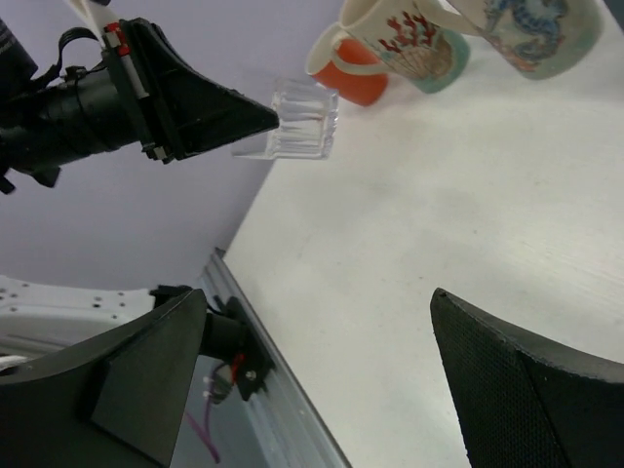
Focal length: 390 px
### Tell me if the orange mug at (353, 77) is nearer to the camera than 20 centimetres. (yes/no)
no

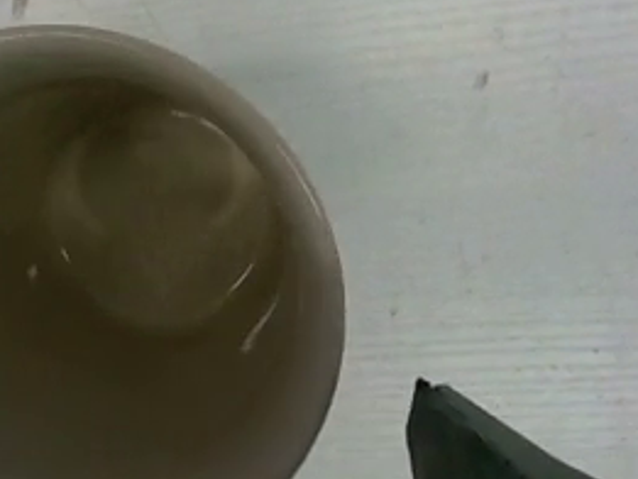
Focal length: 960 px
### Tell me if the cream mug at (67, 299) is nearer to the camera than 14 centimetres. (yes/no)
no

